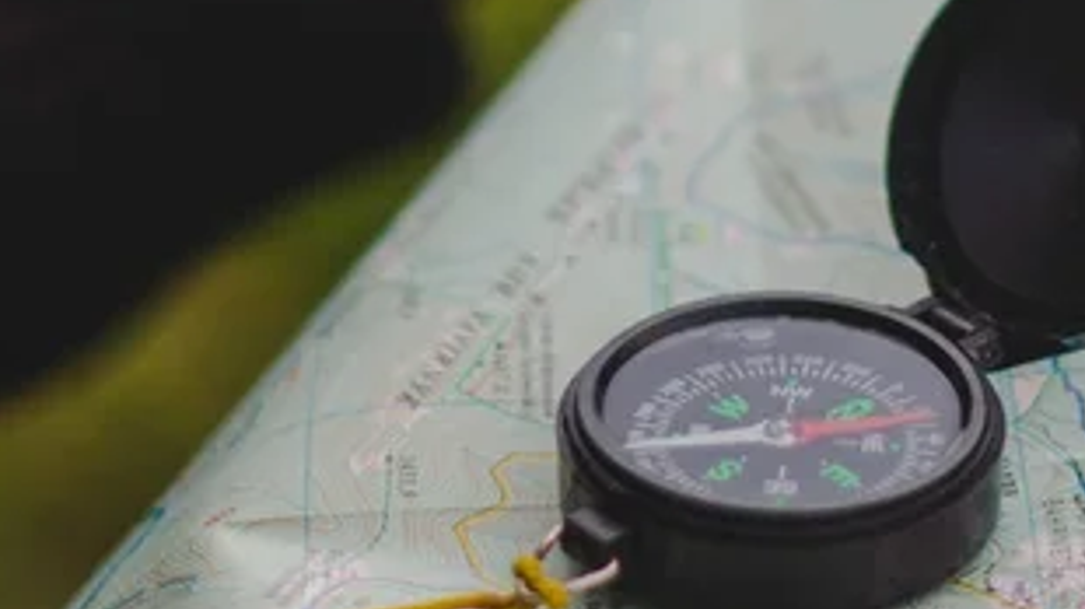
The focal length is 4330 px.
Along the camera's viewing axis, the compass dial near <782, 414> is 439 mm out.
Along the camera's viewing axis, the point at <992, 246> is 465 mm out.
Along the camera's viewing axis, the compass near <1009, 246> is 464 mm out.
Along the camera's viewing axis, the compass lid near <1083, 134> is 465 mm out.
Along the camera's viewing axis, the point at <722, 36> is 512 mm out.
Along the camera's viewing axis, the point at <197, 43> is 616 mm out.
